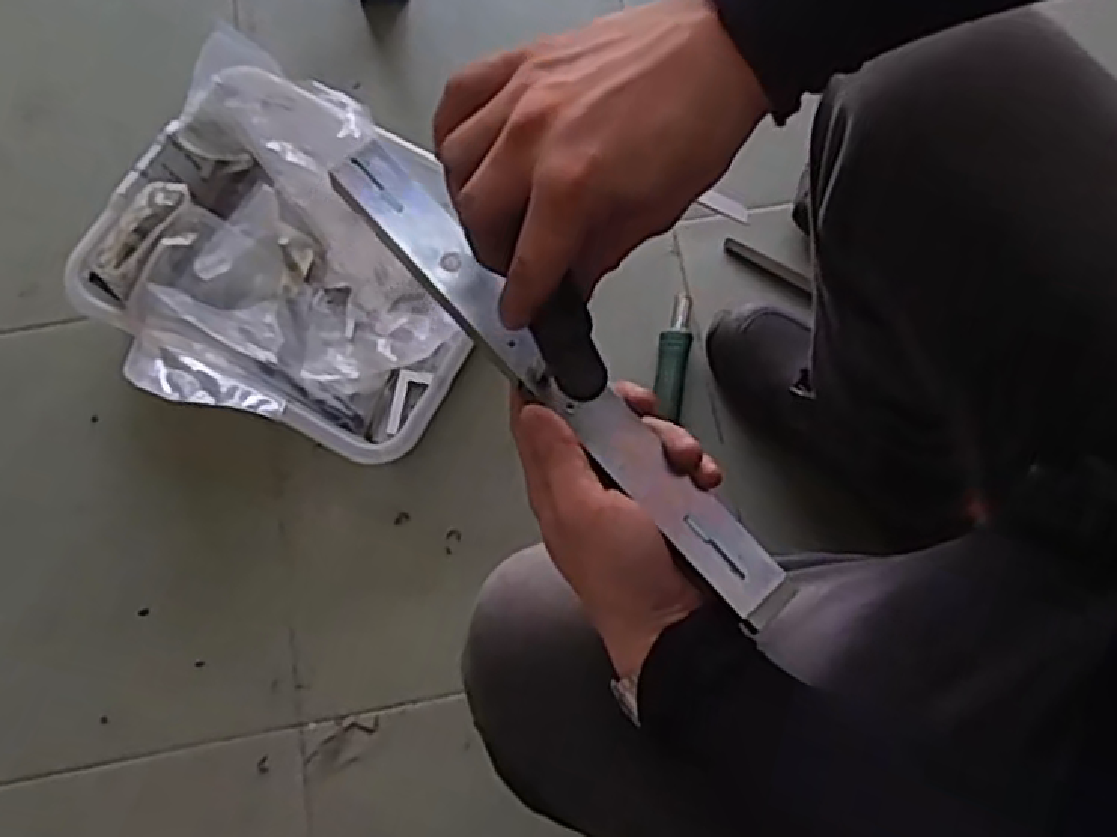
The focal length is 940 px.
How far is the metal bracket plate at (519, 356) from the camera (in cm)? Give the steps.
Edge pixels: (351, 157), (776, 616)
Physical size ≈ 30.7 cm
Size in pixels = √((776 - 351)² + (616 - 157)²) = 626 px
Distance from the camera = focal length × physical size / size in pixels = 940 × 30.7 / 626 = 46.1 cm
